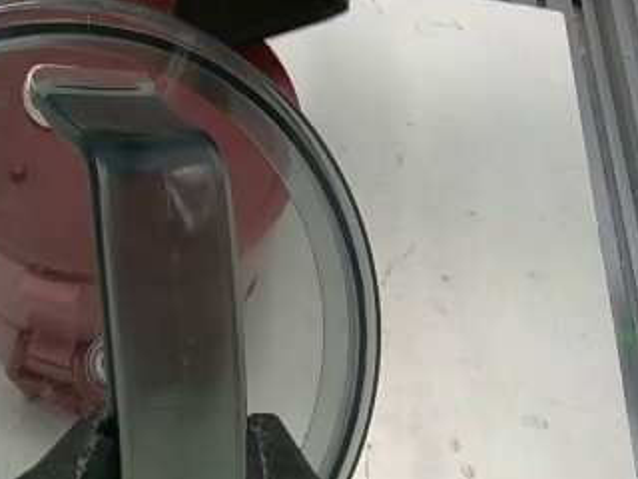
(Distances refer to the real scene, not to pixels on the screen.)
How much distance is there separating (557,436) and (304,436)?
0.294 m

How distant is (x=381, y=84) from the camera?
53.2 cm

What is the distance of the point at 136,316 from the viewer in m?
0.121

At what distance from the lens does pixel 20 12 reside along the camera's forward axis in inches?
5.80

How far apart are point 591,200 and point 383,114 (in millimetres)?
143

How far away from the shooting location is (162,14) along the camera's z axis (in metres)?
0.164

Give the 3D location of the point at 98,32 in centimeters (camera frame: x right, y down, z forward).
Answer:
(-4.4, -4.1, 15.7)

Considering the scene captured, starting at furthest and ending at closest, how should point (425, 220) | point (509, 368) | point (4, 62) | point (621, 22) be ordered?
point (621, 22)
point (425, 220)
point (509, 368)
point (4, 62)

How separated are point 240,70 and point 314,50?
0.366m

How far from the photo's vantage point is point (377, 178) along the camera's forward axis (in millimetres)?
494

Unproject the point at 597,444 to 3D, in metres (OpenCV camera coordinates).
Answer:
(0.154, 0.114, 0.445)

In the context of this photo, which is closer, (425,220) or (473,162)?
(425,220)

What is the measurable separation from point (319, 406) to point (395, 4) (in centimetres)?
43.2

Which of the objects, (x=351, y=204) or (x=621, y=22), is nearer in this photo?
(x=351, y=204)

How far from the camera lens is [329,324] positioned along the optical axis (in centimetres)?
19.2

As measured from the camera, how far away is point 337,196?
0.189m

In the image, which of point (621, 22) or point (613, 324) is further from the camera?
point (621, 22)

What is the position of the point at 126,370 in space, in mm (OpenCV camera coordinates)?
(-30, 21, 120)

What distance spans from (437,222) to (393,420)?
0.429ft

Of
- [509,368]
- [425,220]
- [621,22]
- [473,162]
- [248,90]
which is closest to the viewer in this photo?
[248,90]

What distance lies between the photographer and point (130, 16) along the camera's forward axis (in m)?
0.160

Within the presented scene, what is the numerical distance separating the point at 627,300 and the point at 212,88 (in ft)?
1.295

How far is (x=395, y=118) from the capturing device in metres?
0.521
